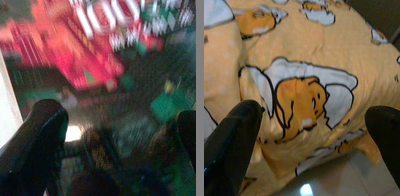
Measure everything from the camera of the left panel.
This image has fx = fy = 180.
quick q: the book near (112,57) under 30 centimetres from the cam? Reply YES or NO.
YES

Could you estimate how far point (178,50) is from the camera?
approx. 11.7 centimetres

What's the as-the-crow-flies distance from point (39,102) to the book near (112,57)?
approx. 5.0 centimetres

